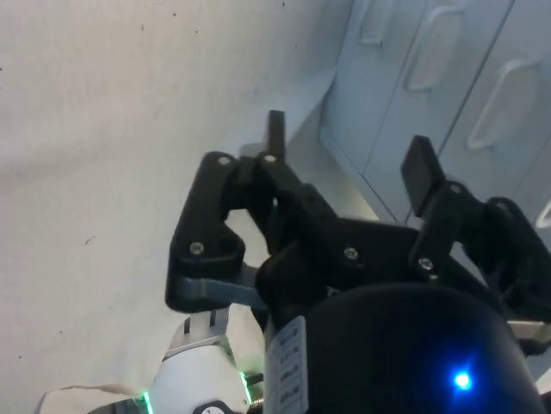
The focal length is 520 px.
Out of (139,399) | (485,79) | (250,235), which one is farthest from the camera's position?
(139,399)

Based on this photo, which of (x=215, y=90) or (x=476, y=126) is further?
(x=215, y=90)

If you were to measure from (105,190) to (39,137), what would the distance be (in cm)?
9.0

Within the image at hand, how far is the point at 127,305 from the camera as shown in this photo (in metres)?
0.678

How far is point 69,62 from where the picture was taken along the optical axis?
0.433m

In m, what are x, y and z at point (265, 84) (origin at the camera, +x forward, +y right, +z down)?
(0.524, -0.012, -0.131)

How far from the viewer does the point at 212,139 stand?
0.545 metres

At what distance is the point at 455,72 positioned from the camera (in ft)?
1.293

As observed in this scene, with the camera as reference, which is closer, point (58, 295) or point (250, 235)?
point (58, 295)

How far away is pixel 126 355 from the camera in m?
0.743

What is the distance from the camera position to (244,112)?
53.6 centimetres

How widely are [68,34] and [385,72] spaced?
267 millimetres

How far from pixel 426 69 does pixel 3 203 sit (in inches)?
15.81

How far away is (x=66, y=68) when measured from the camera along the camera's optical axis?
0.436 meters

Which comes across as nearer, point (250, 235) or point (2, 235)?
point (2, 235)

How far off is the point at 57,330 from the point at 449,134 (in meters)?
0.524

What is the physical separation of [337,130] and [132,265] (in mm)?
291

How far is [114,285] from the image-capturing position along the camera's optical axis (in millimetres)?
643

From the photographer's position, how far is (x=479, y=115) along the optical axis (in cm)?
36.9

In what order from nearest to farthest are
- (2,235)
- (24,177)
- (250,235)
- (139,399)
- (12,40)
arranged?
(12,40) < (24,177) < (2,235) < (250,235) < (139,399)

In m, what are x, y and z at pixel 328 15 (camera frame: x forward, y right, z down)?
(0.499, 0.048, -0.190)

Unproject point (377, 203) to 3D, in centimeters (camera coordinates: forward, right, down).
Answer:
(52.0, 10.0, -1.3)

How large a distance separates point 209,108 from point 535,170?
0.991ft
